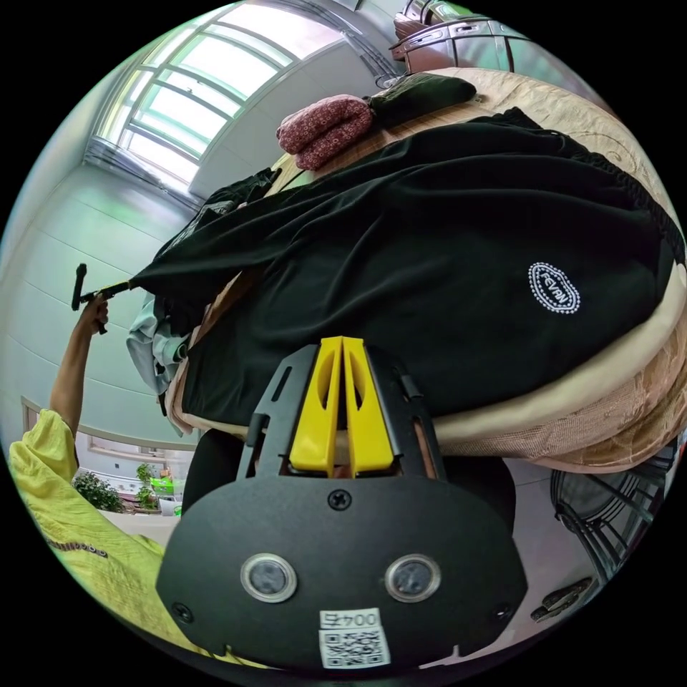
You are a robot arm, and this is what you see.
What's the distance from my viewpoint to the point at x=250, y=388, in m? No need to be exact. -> 0.30 meters
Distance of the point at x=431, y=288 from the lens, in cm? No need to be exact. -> 17 centimeters
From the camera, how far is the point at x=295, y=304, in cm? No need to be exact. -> 29 centimeters
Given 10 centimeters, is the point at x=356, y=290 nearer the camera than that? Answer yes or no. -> No
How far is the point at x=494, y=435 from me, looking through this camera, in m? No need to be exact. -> 0.11 meters
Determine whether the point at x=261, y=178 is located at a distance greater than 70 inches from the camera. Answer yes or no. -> No
